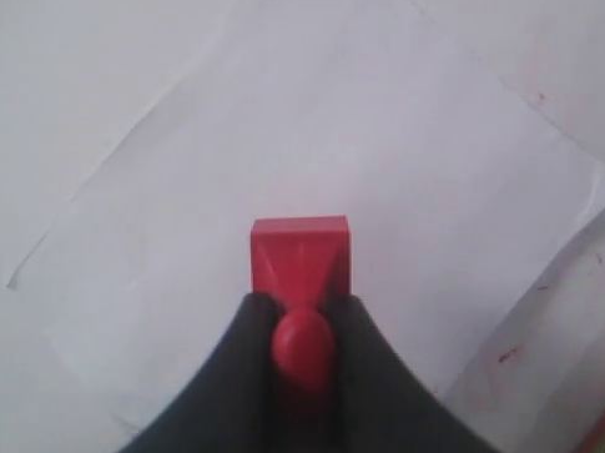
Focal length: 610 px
What's the depth to the small red plastic stamp near [298, 250] (centimetres)? Digits only.

11.5

Report the depth value at the thin white paper sheet near [317, 109]. Measure in centimetres. Digits only.

16.9

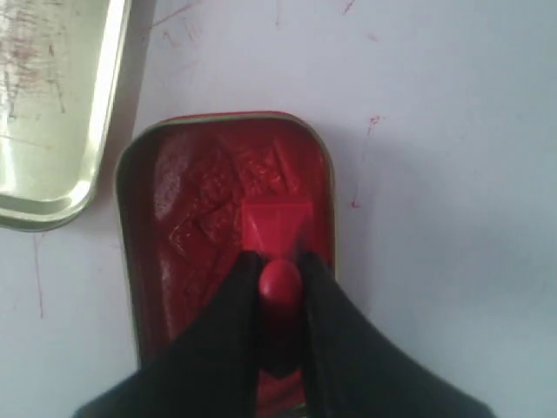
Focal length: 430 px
What's the depth to the red stamp near [277, 225] (centimetres)? Digits only.

11.4

Report the depth value at the red tin near [173, 218]. Measure in centimetres. Digits only.

17.5

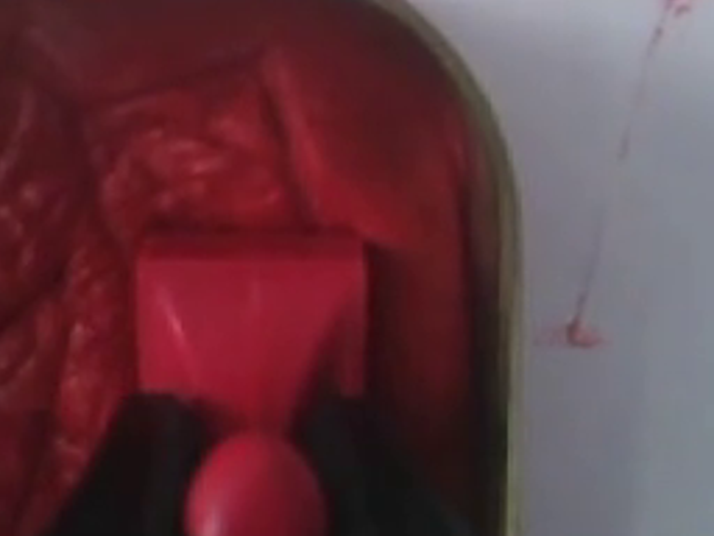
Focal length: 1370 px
What's the depth to the red stamp near [246, 328] (centimetres)? Digits only.

11.5

Report the depth value at the surface at [620, 34]. Measure in centimetres. Digits only.

12.6

